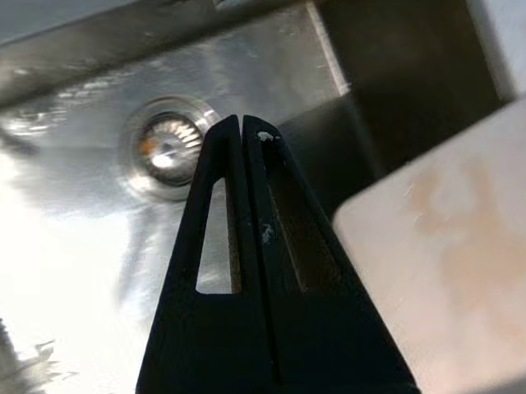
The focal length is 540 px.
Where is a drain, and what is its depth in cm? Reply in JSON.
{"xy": [167, 128], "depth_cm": 60.6}
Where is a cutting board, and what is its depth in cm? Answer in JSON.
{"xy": [466, 235], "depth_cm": 46.0}
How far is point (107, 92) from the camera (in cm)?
58.8
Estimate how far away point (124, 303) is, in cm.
59.3
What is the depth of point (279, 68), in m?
0.649
